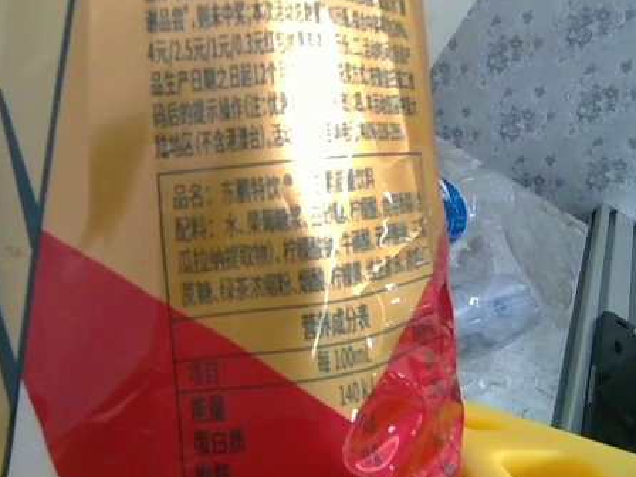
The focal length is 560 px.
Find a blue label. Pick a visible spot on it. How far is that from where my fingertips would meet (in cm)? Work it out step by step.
Where the fingertips would meet: at (254, 424), depth ≈ 9.3 cm
Blue label: at (456, 207), depth ≈ 45.6 cm
Ahead = object depth - fingertip depth = 45.6 - 9.3 = 36.3 cm
Right of the fingertips ≈ 17.1 cm
Down from the fingertips ≈ -4.1 cm
Distance = sqrt(ahead^2 + right^2 + down^2) = sqrt(36.3^2 + 17.1^2 + (-4.1)^2) = 40.3 cm
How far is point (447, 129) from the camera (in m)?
0.729
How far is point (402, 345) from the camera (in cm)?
5.9
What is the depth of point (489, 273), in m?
0.505
